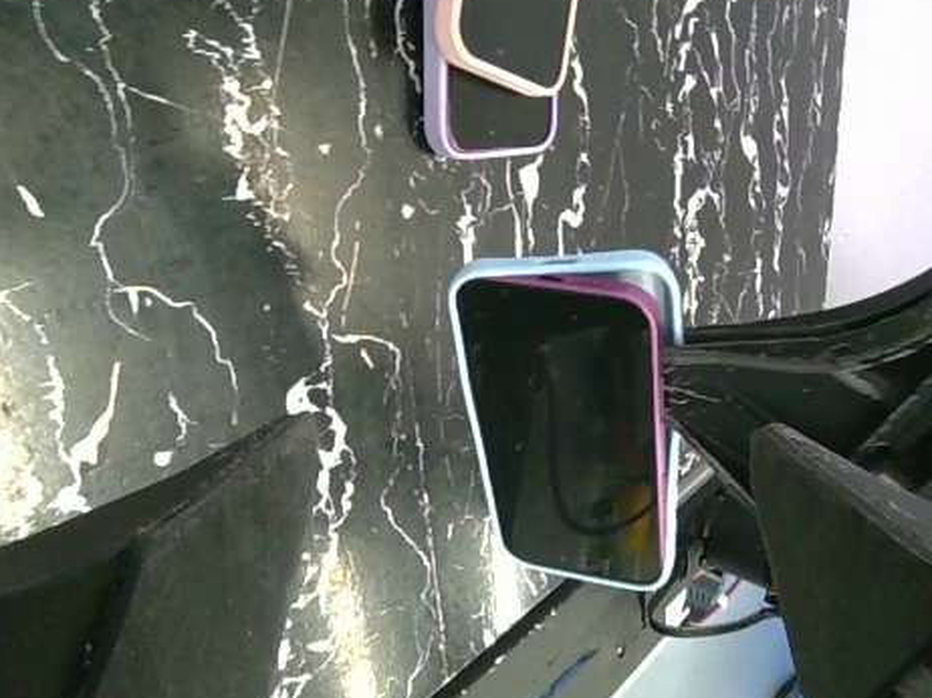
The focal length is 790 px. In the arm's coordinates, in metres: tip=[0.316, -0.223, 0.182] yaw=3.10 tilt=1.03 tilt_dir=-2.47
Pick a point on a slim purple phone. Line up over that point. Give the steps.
Slim purple phone: at (559, 350)
Where the gripper would land: (125, 298)
Error right in the picture ~ 0.097 m
Error up in the picture ~ -0.019 m
Picture right, in the arm's axes = (cos(yaw), sin(yaw)) = (cos(3.10), sin(3.10)) = (-0.999, 0.042)
Picture up, in the arm's axes = (-sin(yaw), cos(yaw)) = (-0.042, -0.999)
Move = error right * picture right + error up * picture up = 0.097 * (-0.999, 0.042) + (-0.019) * (-0.042, -0.999) = (-0.096, 0.023) m
Goal = tip + move = (0.316, -0.223) + (-0.096, 0.023) = (0.220, -0.200) m
Distance to move = sqrt((-0.096)**2 + 0.023**2) = 0.099 m
Lined up already (within 0.02 m)? 0.099 >= 0.02, so no
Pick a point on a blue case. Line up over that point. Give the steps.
Blue case: at (628, 265)
Where the gripper would land: (125, 298)
Error right in the picture ~ 0.103 m
Error up in the picture ~ 0.012 m
Picture right, in the arm's axes = (cos(yaw), sin(yaw)) = (cos(3.10), sin(3.10)) = (-0.999, 0.042)
Picture up, in the arm's axes = (-sin(yaw), cos(yaw)) = (-0.042, -0.999)
Move = error right * picture right + error up * picture up = 0.103 * (-0.999, 0.042) + 0.012 * (-0.042, -0.999) = (-0.103, -0.008) m
Goal = tip + move = (0.316, -0.223) + (-0.103, -0.008) = (0.213, -0.231) m
Distance to move = sqrt((-0.103)**2 + (-0.008)**2) = 0.103 m
Lined up already (within 0.02 m)? 0.103 >= 0.02, so no
